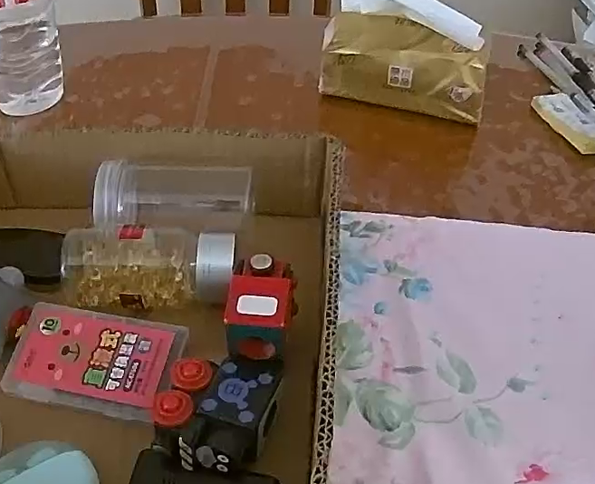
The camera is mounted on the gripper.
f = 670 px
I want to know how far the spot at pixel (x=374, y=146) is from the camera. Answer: Looks like 50.4 centimetres.
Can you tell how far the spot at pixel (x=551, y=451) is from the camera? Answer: I'd say 32.3 centimetres.
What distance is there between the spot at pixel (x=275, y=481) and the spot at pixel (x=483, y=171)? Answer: 29.9 centimetres
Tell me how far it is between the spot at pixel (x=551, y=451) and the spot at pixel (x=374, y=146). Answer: I'd say 26.5 centimetres.
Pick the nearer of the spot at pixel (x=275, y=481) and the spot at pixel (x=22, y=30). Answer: The spot at pixel (x=275, y=481) is nearer the lens.
